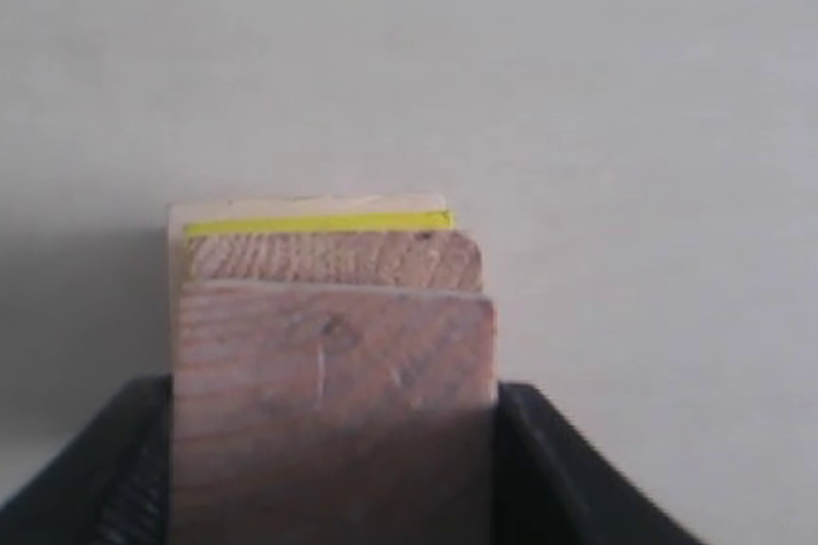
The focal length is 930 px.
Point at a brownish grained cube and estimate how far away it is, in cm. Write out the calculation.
Position in the image: (316, 390)
Edge pixels: (174, 448), (488, 460)
Size in pixels = √((488 − 174)² + (460 − 448)²) = 314 px
Physical size ≈ 3.6 cm
Depth = focal length × physical size ÷ size in pixels = 930 × 3.6 ÷ 314 = 10.7 cm
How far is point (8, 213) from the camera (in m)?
0.336
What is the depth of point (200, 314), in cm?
10.9
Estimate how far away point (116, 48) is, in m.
0.342
